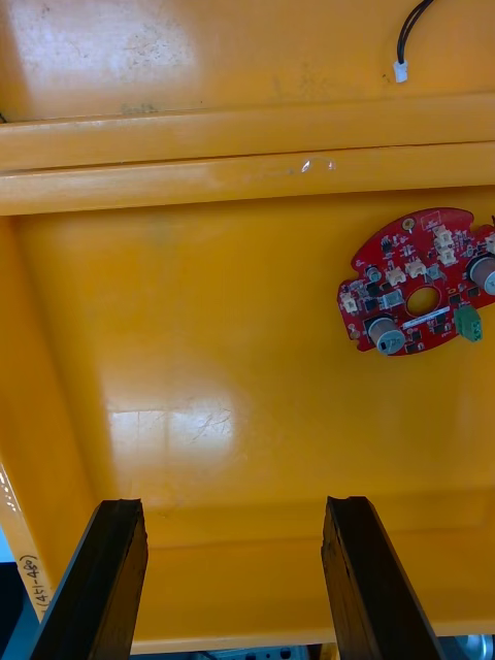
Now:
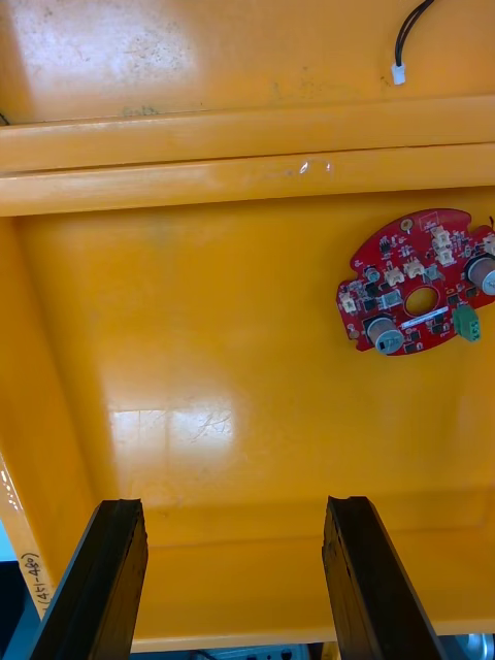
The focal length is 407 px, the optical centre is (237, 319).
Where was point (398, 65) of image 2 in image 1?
[400, 62]
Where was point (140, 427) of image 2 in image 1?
[139, 427]
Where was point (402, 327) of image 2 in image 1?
[403, 327]
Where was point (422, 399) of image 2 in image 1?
[423, 399]
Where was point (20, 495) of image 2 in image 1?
[18, 497]
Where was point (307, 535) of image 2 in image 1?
[307, 536]
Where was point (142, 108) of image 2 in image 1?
[141, 106]
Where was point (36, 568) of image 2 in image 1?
[35, 570]
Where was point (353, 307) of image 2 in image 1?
[354, 307]
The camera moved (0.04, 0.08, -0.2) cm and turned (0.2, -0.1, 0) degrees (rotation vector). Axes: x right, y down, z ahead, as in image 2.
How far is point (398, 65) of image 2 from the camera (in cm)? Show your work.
In image 1: (400, 62)
Lens distortion: small
Corrected for the turn = (400, 62) rotated by (-0.2, 0.1, 0) degrees = (400, 64)
Parallax in x = 400 - 398 = 2 px, too small to triangulate
Depth by eye ≈ 18.8 cm
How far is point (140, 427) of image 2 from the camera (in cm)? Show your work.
In image 1: (139, 427)
Lens distortion: small
Corrected for the turn = (139, 427) rotated by (-0.2, 0.1, 0) degrees = (140, 428)
Parallax in y = 428 - 427 = 1 px, too small to triangulate
Depth by eye ≈ 27.5 cm
